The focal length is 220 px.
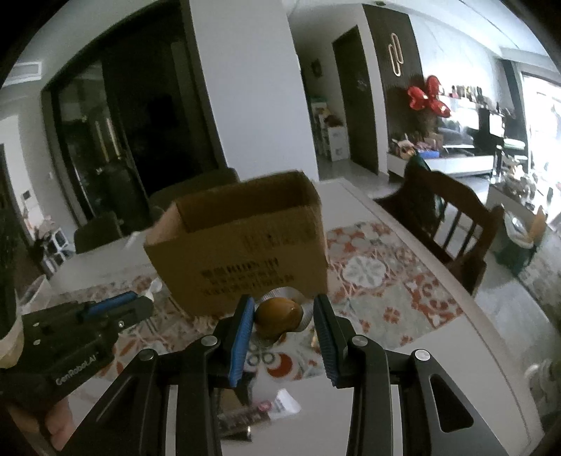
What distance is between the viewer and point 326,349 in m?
0.084

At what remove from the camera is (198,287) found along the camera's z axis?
0.280 metres

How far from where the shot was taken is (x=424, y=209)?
56.0 cm

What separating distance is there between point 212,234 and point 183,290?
4.37 inches

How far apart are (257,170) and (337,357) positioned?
4.752 feet

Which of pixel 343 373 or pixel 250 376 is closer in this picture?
pixel 343 373

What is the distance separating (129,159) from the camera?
1257 mm

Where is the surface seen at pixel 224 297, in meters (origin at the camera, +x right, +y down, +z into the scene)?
(-0.086, 0.081, 0.296)

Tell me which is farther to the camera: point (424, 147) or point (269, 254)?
point (424, 147)

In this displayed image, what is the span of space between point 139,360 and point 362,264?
351 mm

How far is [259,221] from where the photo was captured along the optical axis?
231mm

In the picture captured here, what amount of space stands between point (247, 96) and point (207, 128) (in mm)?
355

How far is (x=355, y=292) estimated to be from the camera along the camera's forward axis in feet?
1.011

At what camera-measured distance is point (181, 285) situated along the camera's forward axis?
275mm

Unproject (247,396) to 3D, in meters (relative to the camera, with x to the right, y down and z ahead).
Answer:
(-0.042, 0.177, 0.198)

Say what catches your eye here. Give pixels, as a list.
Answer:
- wooden chair [445, 224]

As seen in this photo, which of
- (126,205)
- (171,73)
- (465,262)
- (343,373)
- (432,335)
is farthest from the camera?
(126,205)

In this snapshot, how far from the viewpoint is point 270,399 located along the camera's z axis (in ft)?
0.653
